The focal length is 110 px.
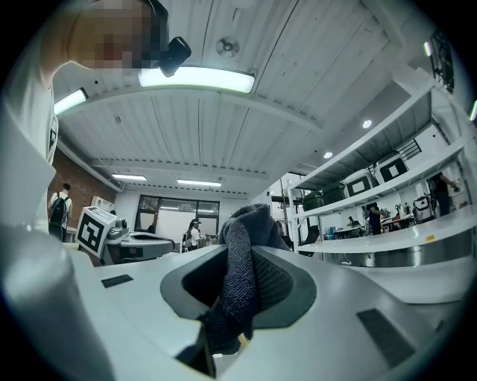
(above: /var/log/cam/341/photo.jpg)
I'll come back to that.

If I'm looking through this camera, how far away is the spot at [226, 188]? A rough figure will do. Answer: The spot at [226, 188] appears at a camera distance of 15 ft.
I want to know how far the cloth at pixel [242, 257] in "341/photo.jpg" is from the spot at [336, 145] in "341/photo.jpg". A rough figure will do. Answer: The spot at [336, 145] in "341/photo.jpg" lies at a distance from the cloth at pixel [242, 257] in "341/photo.jpg" of about 21 ft.
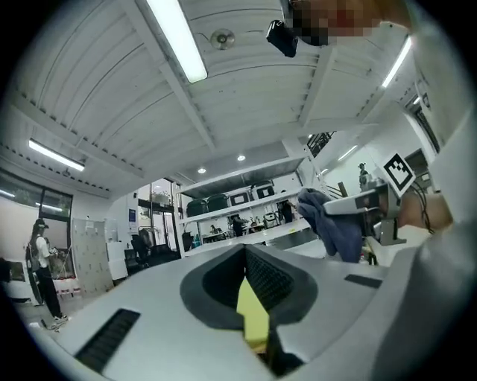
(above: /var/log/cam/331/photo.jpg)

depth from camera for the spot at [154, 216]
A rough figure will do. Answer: The camera is separated from the spot at [154, 216] by 15 ft.
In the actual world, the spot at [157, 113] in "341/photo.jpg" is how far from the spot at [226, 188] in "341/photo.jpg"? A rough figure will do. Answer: Taking depth into account, the spot at [157, 113] in "341/photo.jpg" and the spot at [226, 188] in "341/photo.jpg" are 11 ft apart.
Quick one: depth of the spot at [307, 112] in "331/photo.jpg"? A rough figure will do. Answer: The depth of the spot at [307, 112] in "331/photo.jpg" is 6 ft.
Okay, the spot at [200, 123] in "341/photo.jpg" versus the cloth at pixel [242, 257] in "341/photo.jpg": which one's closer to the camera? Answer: Comparing the spot at [200, 123] in "341/photo.jpg" with the cloth at pixel [242, 257] in "341/photo.jpg", the nearer to the camera is the cloth at pixel [242, 257] in "341/photo.jpg".
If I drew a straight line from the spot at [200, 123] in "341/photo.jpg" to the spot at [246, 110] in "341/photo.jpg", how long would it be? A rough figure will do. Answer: Going straight from the spot at [200, 123] in "341/photo.jpg" to the spot at [246, 110] in "341/photo.jpg" covers 3 ft.
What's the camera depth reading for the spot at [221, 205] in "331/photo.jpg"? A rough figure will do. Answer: The spot at [221, 205] in "331/photo.jpg" is at a depth of 5 ft.
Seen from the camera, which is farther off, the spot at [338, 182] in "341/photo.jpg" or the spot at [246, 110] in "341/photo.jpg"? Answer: Comparing how far the spot at [338, 182] in "341/photo.jpg" and the spot at [246, 110] in "341/photo.jpg" are from the camera, the farther is the spot at [246, 110] in "341/photo.jpg".
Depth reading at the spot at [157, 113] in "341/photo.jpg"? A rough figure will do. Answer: The spot at [157, 113] in "341/photo.jpg" has a depth from the camera of 5 ft.
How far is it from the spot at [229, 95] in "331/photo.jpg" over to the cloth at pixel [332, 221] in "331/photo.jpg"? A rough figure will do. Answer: The vector from the spot at [229, 95] in "331/photo.jpg" to the cloth at pixel [332, 221] in "331/photo.jpg" has a length of 6 ft.
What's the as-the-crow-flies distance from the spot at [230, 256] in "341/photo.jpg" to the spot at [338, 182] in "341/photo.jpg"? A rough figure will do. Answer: The Euclidean distance from the spot at [230, 256] in "341/photo.jpg" to the spot at [338, 182] in "341/photo.jpg" measures 5 ft.
